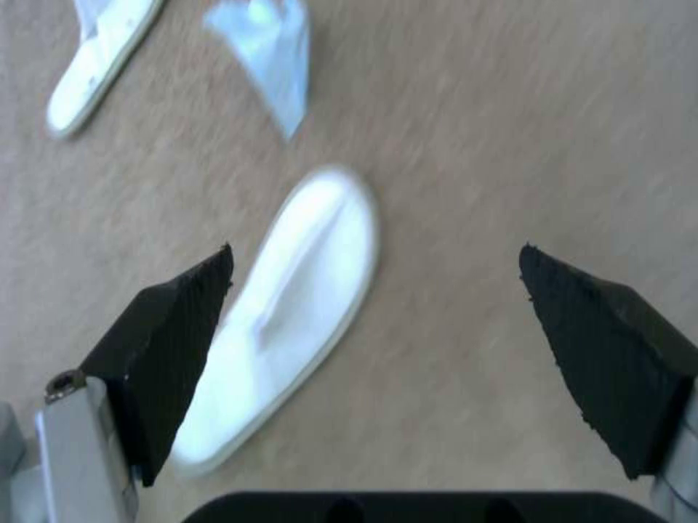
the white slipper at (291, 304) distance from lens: 11.9 in
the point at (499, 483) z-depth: 9.9 in
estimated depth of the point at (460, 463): 10.3 in
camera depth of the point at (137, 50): 17.8 in
